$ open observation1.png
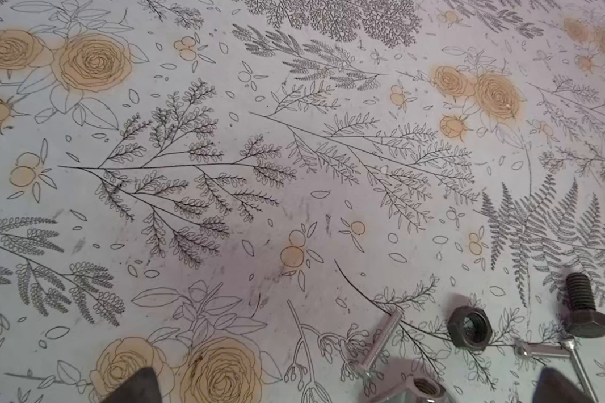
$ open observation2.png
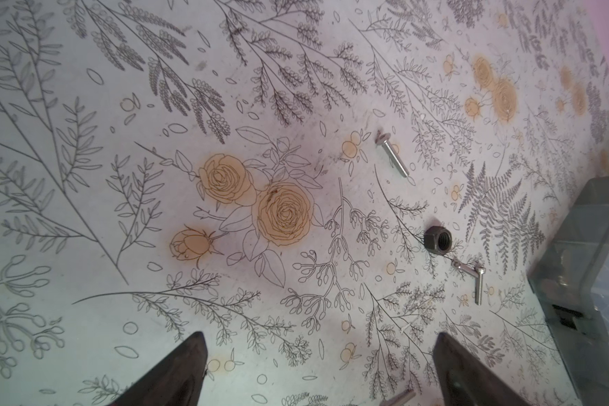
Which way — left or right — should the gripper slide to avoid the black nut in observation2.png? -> Left.
